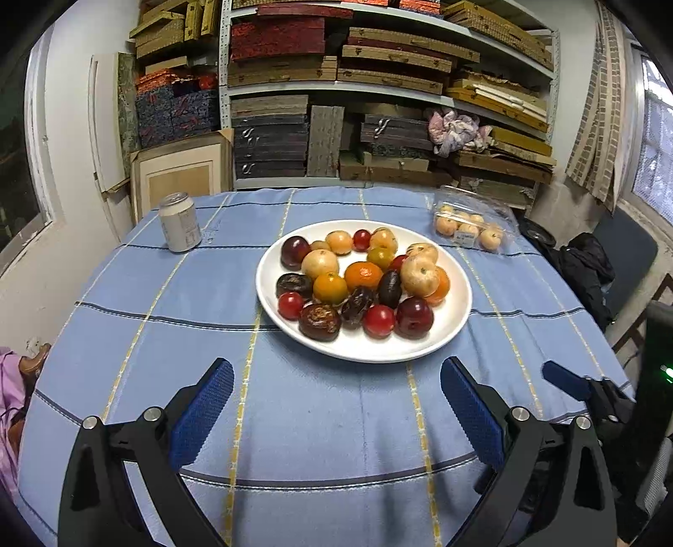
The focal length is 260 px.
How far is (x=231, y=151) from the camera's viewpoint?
3.653 feet

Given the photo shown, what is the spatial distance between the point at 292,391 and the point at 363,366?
2.89 inches

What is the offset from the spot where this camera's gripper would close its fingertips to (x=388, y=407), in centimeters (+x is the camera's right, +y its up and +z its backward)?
(4.5, -7.4, -8.2)

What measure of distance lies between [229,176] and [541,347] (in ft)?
4.547

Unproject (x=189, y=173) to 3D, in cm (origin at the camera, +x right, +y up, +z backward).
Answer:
(-75.7, 57.7, -107.3)

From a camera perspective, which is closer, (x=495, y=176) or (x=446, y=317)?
(x=446, y=317)

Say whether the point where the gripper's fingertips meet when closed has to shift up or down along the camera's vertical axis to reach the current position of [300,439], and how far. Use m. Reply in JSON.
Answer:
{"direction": "down", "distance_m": 0.092}

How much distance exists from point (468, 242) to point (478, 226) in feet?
0.147

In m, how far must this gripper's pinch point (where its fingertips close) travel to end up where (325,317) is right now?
0.120

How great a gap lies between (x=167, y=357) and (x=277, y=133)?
4.072 feet

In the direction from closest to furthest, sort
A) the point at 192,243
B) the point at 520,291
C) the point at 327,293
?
1. the point at 327,293
2. the point at 520,291
3. the point at 192,243

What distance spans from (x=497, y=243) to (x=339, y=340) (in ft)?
1.210

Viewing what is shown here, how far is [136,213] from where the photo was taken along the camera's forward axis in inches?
43.95

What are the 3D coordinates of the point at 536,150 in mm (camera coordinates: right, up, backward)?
(1181, 810, -1037)

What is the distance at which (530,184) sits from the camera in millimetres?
1192

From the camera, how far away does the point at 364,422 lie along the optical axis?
201 millimetres

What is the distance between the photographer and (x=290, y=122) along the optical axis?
3.572 ft

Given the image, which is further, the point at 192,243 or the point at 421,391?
the point at 192,243

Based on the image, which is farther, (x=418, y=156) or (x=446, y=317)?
(x=418, y=156)

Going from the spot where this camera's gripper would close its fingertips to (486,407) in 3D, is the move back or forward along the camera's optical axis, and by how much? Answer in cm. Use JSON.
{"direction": "back", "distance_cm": 5.7}

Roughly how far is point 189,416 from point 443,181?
1508 mm

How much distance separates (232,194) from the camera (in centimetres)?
56.1

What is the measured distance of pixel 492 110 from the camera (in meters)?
0.962

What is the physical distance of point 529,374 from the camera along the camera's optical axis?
23.1 cm

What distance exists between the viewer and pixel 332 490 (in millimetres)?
154

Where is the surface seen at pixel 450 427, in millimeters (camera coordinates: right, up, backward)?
(103, -129, -195)

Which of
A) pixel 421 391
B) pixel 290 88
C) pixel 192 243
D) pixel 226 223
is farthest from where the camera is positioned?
pixel 290 88
